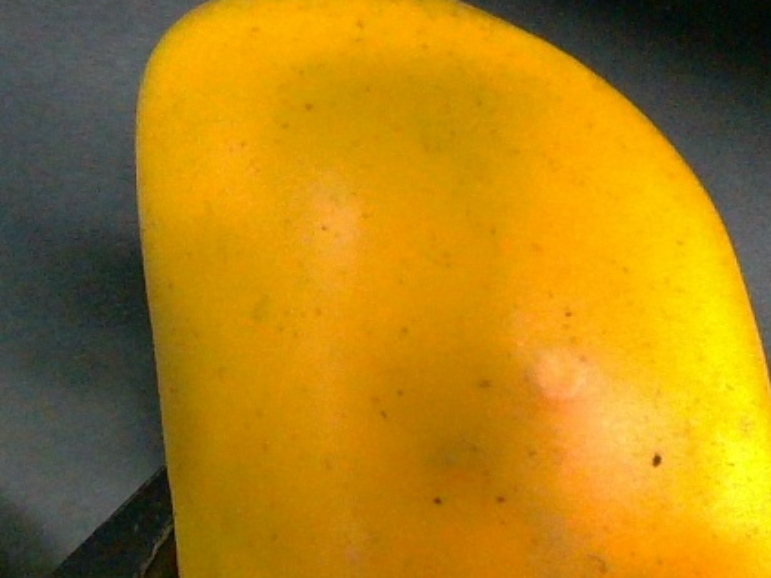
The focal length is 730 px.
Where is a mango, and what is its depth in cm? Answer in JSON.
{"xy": [444, 386], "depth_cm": 6.1}
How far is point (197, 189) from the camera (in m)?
0.07
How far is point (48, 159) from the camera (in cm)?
11.8
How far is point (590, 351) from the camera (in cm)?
6.2
